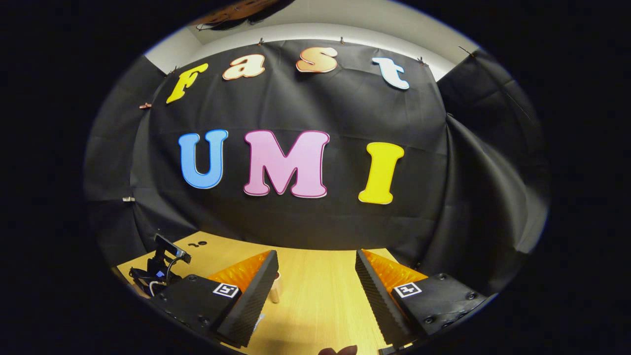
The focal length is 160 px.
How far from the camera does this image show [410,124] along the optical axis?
0.610 metres

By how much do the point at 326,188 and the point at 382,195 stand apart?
24.6cm

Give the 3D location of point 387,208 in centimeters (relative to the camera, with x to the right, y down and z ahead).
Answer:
(32.5, 13.7, 65.2)

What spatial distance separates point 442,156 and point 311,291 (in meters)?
0.900

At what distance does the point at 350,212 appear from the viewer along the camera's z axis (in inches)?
25.80

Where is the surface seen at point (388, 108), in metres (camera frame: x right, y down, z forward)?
(0.339, -0.387, 0.604)

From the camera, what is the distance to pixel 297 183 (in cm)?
63.3

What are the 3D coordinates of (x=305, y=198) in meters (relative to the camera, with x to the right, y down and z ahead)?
(-0.042, 0.077, 0.647)

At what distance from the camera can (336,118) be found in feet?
1.995

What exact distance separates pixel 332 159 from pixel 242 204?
1.484ft

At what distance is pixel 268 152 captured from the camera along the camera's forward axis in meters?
0.612

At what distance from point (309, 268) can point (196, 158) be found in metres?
0.760

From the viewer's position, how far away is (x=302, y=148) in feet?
2.019

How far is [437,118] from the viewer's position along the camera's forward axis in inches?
23.93

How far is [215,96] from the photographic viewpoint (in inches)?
22.18

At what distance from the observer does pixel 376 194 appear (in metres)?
0.640

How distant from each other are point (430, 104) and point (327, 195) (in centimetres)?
80.8

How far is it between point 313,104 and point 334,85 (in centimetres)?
14.9
